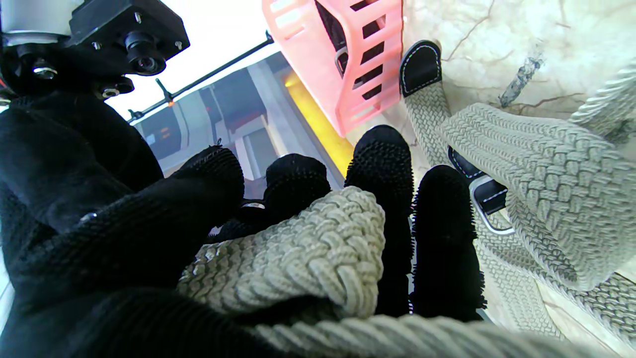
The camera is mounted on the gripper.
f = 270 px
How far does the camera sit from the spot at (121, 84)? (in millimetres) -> 164 millimetres.
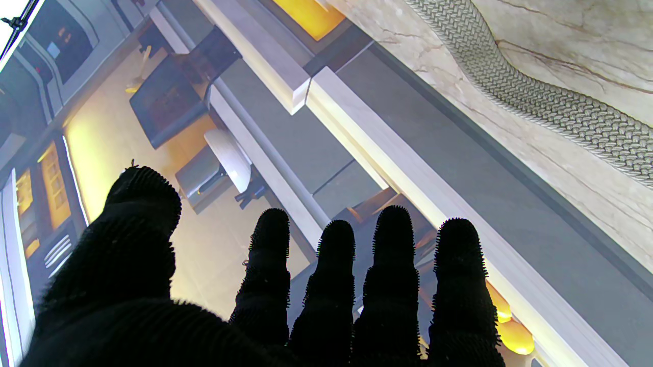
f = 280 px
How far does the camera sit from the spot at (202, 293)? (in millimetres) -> 442 millimetres.
